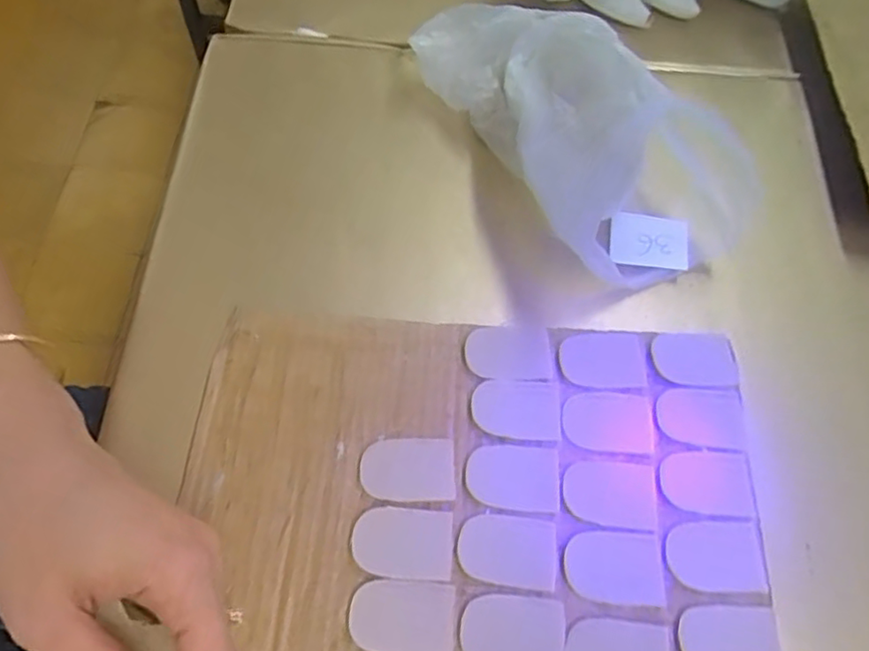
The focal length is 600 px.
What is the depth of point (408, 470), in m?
0.30
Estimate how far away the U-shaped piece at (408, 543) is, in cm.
28.9
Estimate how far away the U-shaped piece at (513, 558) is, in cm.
29.1
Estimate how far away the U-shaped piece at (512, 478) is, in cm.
30.6
